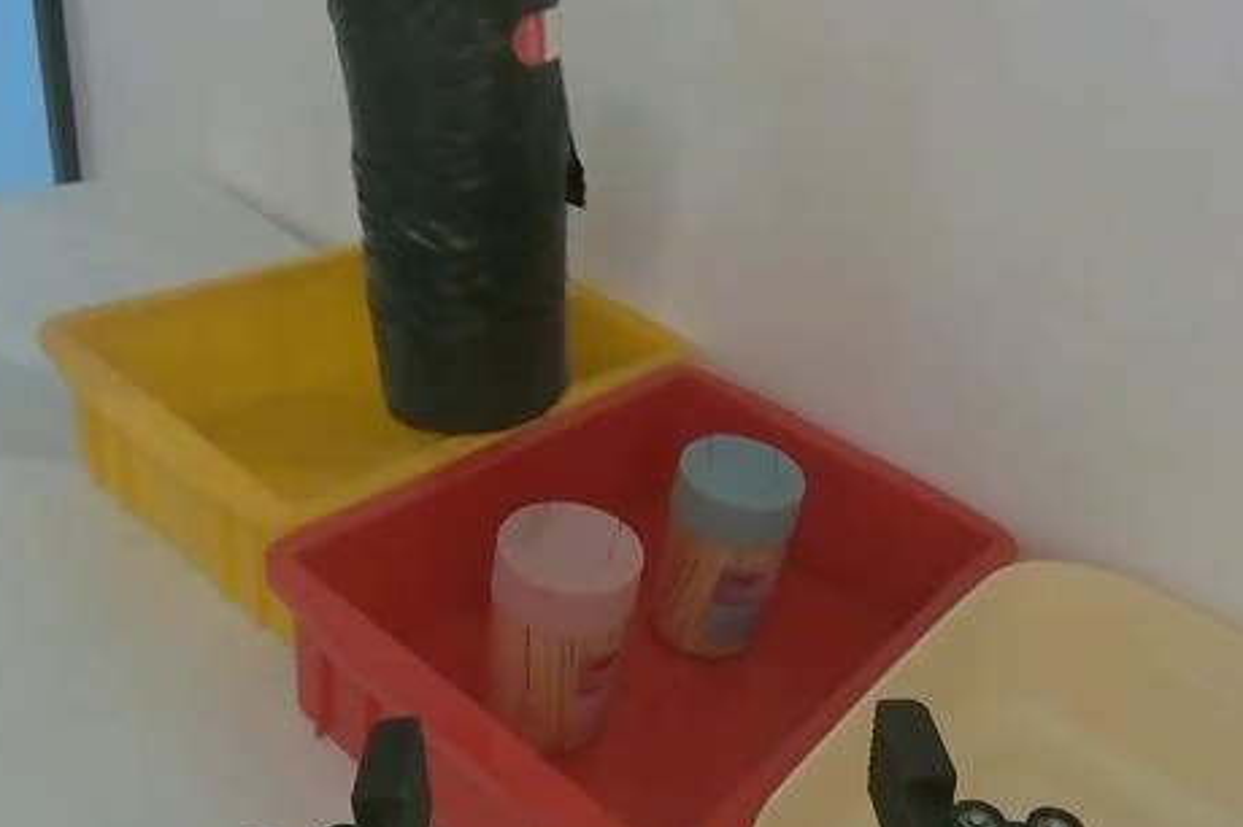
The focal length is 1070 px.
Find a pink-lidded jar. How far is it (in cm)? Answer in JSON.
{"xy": [568, 563], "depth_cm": 34.6}
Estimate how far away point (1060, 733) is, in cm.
42.8
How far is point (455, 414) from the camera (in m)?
0.28
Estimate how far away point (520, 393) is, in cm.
27.7
